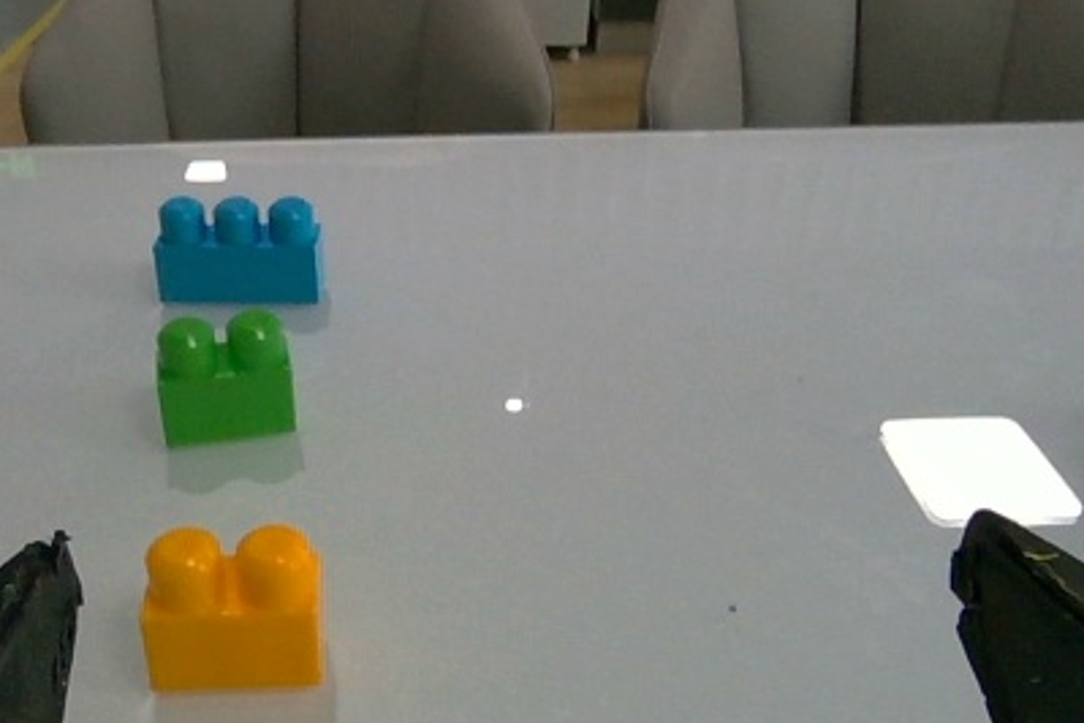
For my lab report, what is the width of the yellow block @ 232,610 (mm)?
63mm

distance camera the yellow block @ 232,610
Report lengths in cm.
37.8cm

